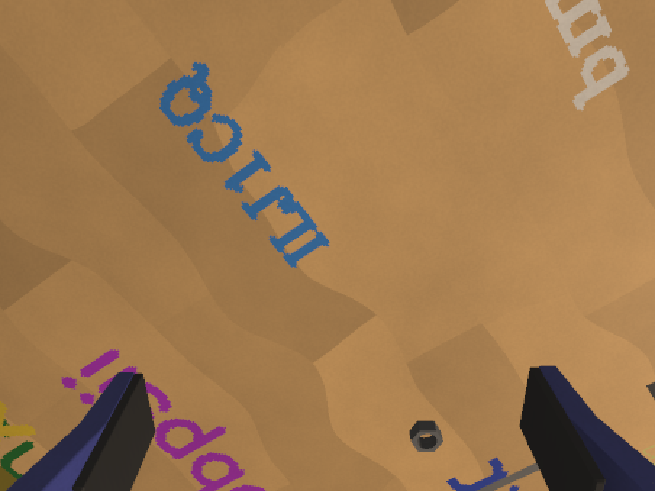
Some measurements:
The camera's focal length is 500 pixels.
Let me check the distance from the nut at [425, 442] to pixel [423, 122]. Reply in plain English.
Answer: The direct distance between the nut at [425, 442] and pixel [423, 122] works out to 11.1 cm.
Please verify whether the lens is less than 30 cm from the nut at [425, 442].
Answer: yes
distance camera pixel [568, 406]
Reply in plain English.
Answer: The range from the camera to pixel [568, 406] is 12.0 cm.
